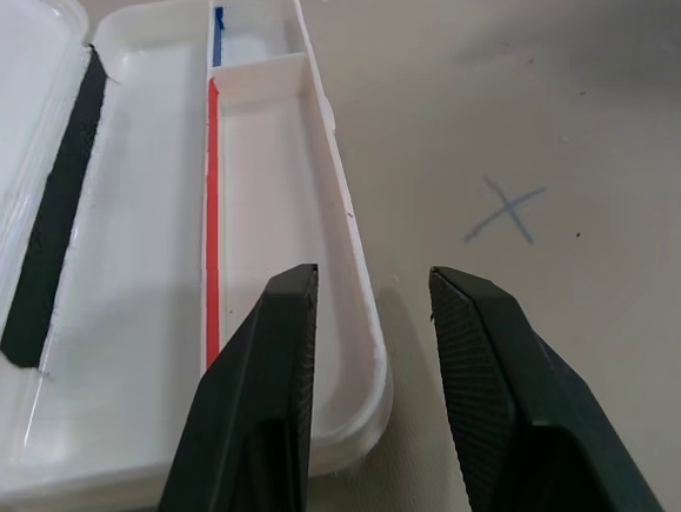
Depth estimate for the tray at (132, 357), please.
Maybe 12.1cm.
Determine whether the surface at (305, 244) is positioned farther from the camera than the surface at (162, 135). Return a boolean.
False
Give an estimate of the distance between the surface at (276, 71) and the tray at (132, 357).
11.8cm or so.
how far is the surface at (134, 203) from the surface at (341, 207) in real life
Around 7.3cm, point to point.
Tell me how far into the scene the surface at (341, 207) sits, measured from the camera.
About 13.1cm from the camera.
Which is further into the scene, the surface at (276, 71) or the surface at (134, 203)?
Farther: the surface at (276, 71)
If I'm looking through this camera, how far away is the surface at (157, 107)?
Roughly 19.0cm.
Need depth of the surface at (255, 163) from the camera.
Approximately 16.3cm.
